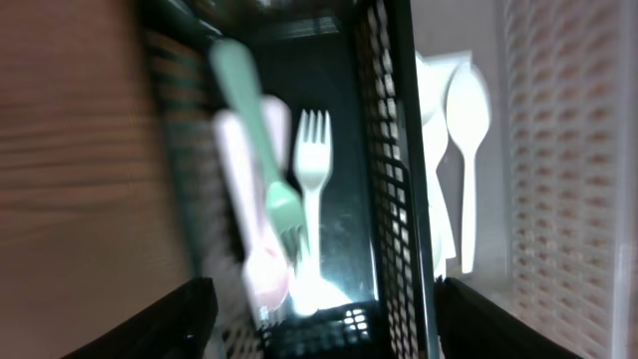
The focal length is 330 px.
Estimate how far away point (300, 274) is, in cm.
24.4
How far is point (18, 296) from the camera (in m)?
0.235
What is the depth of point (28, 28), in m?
0.204
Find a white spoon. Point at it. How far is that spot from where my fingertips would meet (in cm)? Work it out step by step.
Where the fingertips would meet: pixel (317, 294), depth: about 9.5 cm
White spoon: pixel (469, 100), depth: about 24.4 cm
Forward = object depth - fingertip depth = 24.4 - 9.5 = 14.9 cm
Right of the fingertips: about 11.3 cm
Down from the fingertips: about -9.4 cm
Total distance = sqrt(forward^2 + right^2 + down^2) = sqrt(14.9^2 + 11.3^2 + (-9.4)^2) = 20.9 cm
